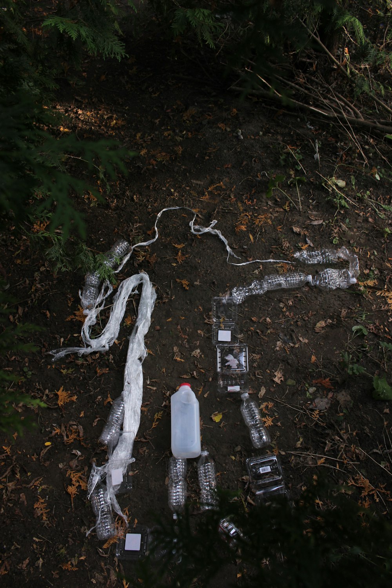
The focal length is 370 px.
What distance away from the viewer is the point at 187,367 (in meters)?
3.41

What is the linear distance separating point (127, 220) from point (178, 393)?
1914 mm

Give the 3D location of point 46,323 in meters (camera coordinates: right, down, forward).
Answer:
(-1.44, 0.28, 3.54)

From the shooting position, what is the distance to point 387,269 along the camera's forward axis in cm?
385

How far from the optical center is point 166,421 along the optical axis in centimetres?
325

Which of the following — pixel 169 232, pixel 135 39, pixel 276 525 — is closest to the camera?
pixel 276 525

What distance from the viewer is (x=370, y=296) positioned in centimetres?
371

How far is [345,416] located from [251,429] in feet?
2.78

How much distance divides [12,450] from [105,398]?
854 millimetres

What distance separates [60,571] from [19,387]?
147cm

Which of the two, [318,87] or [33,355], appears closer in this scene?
[33,355]

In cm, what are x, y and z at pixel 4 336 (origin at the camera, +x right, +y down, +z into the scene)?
(-111, 25, 214)

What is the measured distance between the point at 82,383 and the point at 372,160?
162 inches

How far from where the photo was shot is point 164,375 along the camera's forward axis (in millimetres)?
3391

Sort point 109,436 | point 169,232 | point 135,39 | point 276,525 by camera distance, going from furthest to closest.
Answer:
1. point 135,39
2. point 169,232
3. point 109,436
4. point 276,525

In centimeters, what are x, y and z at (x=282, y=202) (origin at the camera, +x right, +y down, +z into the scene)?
(96, -103, 411)

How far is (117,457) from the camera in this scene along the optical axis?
3.08 meters

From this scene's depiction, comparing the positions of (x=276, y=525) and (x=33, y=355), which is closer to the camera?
(x=276, y=525)

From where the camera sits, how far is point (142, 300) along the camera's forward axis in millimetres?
3613

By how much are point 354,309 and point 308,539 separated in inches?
93.3

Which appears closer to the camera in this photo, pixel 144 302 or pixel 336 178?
pixel 144 302

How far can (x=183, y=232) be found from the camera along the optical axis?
395 centimetres

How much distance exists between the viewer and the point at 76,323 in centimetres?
355
